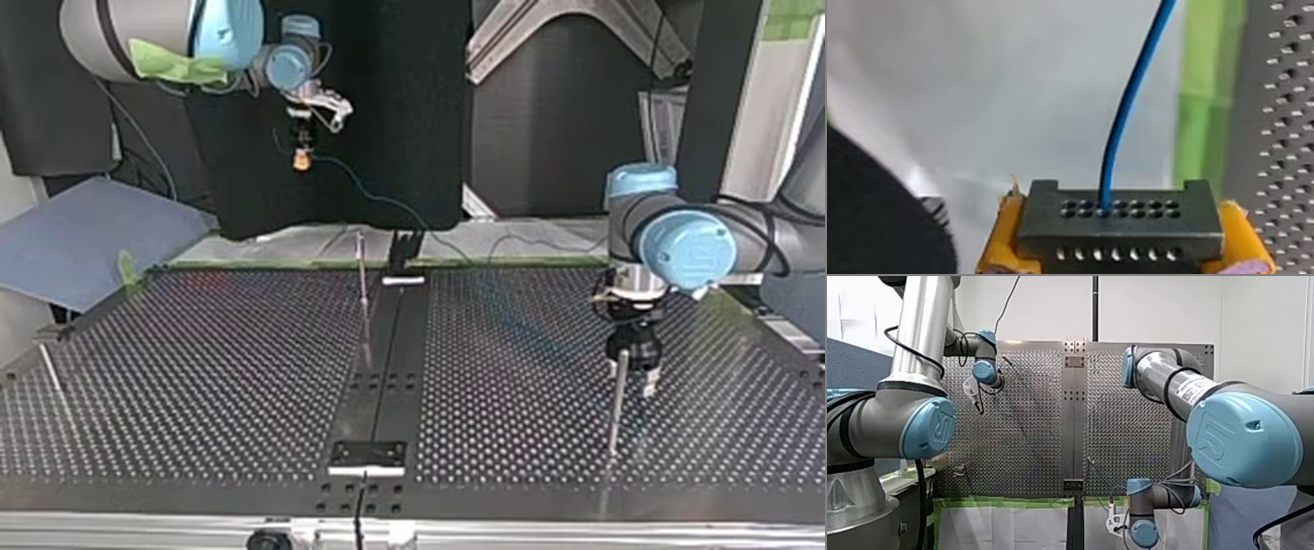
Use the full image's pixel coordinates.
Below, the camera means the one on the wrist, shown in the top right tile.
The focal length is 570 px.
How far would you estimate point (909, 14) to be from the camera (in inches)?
19.98

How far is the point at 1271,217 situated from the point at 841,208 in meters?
0.418

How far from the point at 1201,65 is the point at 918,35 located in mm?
254

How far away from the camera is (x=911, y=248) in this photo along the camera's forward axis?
64.2 cm

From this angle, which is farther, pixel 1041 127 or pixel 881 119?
pixel 881 119

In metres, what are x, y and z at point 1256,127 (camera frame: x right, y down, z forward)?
(0.143, -0.007, 0.430)

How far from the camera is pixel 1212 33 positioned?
402 mm

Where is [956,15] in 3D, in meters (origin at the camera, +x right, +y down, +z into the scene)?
(-0.095, -0.102, 0.487)

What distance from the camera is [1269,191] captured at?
457 mm

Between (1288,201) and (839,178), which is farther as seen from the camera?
(839,178)

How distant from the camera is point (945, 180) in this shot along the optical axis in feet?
2.116

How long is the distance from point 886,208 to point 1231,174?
14.79 inches

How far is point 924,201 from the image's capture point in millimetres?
677

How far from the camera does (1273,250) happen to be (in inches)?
19.32

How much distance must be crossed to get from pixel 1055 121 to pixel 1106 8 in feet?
0.423

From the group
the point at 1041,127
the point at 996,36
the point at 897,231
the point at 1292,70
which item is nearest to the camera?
the point at 1292,70

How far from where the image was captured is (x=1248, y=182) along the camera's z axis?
1.508 ft

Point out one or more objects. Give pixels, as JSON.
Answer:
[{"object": "dark grey connector", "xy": [1119, 217]}, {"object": "blue cable", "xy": [1146, 59]}]
